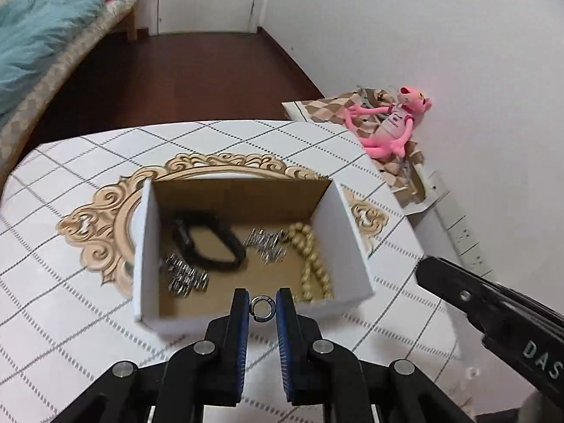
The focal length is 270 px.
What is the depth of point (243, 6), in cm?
165.3
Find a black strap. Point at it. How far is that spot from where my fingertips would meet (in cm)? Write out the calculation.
Where the fingertips would meet: pixel (259, 295), depth ≈ 13.1 cm
Black strap: pixel (183, 220), depth ≈ 23.8 cm
Ahead = object depth − fingertip depth = 23.8 − 13.1 = 10.7 cm
Right of the fingertips ≈ -7.1 cm
Down from the fingertips ≈ -4.0 cm
Total distance = √(ahead² + right² + down²) = √(10.7² + (-7.1)² + (-4.0)²) = 13.4 cm
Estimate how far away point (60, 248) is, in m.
0.23
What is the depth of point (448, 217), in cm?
65.3
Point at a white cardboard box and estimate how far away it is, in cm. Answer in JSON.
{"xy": [343, 257], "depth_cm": 24.2}
